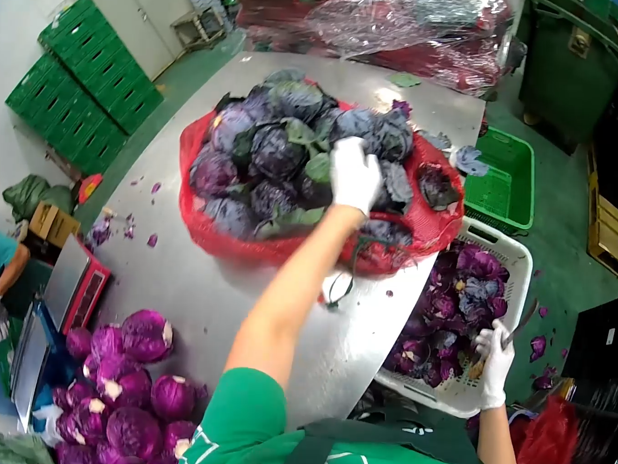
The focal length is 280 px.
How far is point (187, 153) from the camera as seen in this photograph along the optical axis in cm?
66.1

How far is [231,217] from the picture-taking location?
1.914ft

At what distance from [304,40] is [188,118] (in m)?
0.57

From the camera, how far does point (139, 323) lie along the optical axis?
19.38 inches

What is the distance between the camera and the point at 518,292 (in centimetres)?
70.7

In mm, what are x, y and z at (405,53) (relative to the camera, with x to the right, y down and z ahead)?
(313, -573, 726)

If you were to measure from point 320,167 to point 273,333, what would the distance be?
347mm

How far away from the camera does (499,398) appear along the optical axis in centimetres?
30.9

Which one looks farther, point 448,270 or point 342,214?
point 448,270

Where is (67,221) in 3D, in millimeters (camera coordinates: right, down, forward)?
(-2014, -118, 1694)

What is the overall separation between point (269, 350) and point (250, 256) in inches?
10.50

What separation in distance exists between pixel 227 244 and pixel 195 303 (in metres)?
0.20

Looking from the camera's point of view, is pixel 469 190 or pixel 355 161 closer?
pixel 355 161

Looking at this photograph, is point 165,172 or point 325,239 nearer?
point 325,239

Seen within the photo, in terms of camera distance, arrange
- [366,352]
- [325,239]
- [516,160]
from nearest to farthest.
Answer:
1. [325,239]
2. [366,352]
3. [516,160]

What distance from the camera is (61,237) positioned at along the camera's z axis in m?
1.59

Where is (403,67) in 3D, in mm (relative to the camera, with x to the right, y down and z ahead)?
(316, -547, 773)

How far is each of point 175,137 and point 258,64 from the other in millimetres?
449

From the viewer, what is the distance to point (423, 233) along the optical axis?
587mm

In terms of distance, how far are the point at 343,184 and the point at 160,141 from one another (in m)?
0.83

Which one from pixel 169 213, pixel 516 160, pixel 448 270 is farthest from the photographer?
pixel 516 160

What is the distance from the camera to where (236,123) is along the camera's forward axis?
572 mm

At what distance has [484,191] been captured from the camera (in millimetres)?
1351
